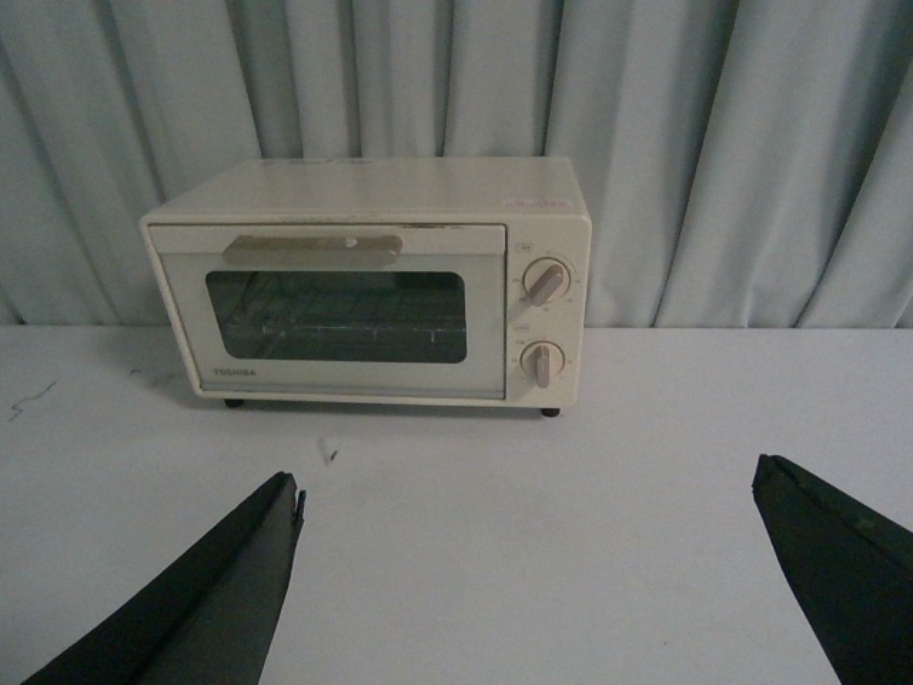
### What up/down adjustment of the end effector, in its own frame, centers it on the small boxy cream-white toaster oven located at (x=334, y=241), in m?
Move 0.063 m down.

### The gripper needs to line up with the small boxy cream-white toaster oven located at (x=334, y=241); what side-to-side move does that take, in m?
Best guess: 0.094 m left.

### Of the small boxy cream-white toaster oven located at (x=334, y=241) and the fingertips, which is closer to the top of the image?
The small boxy cream-white toaster oven located at (x=334, y=241) is closer to the top edge than the fingertips.

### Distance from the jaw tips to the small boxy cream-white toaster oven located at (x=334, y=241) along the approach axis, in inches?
Around 11.9 in to go.

